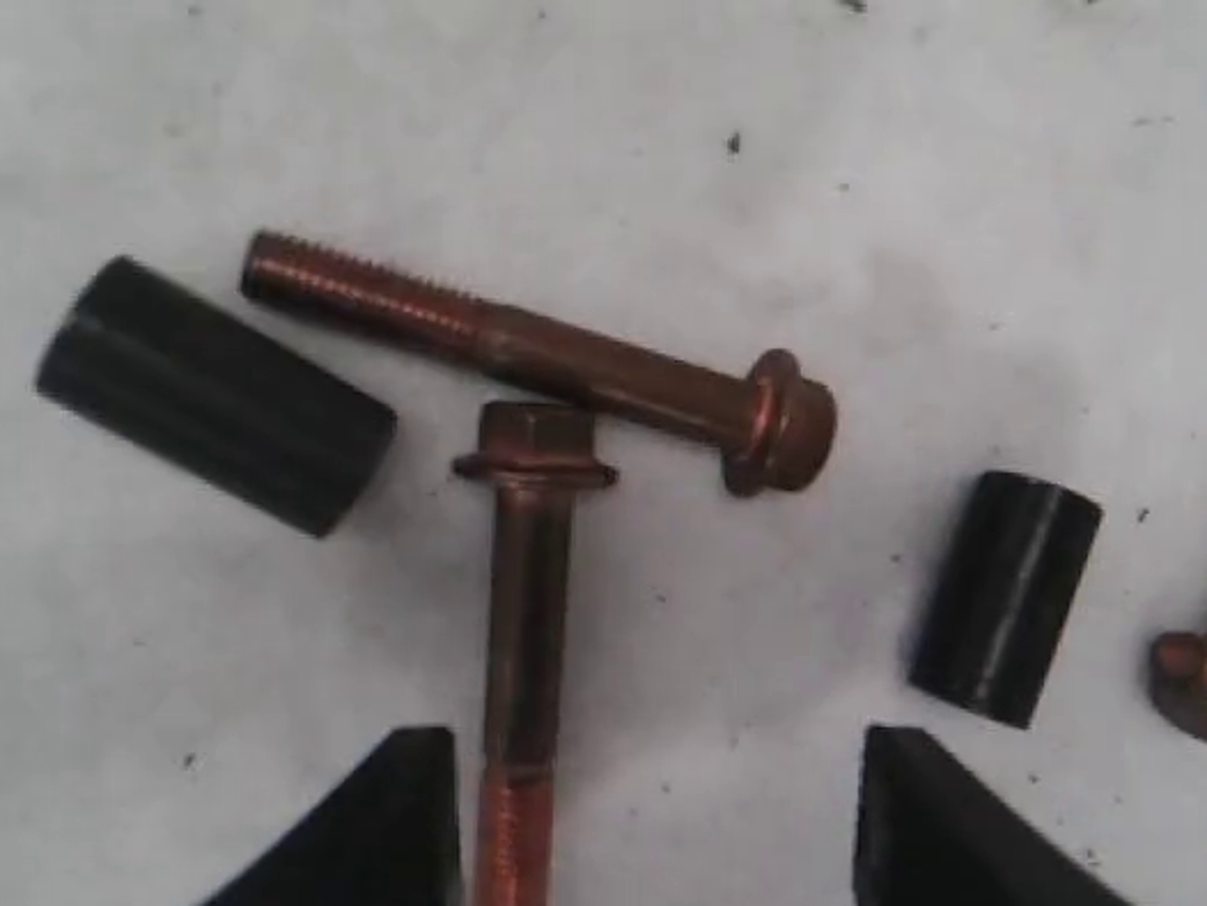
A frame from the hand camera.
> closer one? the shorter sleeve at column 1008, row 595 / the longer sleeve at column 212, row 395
longer sleeve
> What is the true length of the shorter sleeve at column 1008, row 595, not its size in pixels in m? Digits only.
0.034
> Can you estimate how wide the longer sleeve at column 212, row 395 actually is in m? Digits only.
0.017
